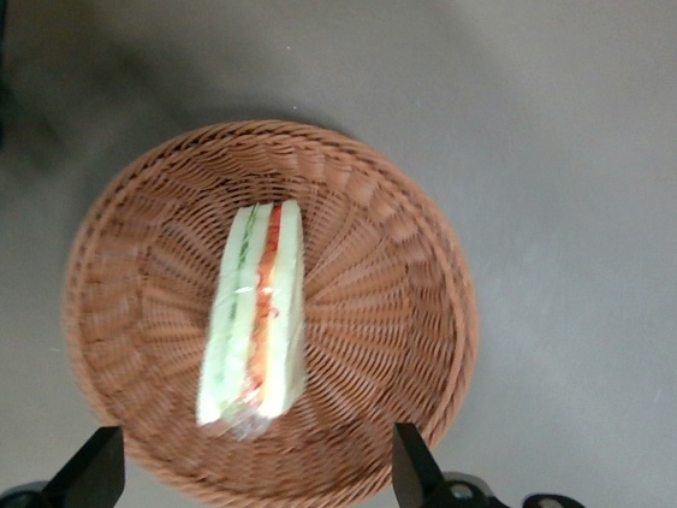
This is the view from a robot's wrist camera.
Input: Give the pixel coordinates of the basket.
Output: (404, 314)
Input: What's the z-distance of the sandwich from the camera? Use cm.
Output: ~28 cm
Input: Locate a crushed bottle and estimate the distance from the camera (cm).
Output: not in frame
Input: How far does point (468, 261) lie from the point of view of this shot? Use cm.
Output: ~36 cm
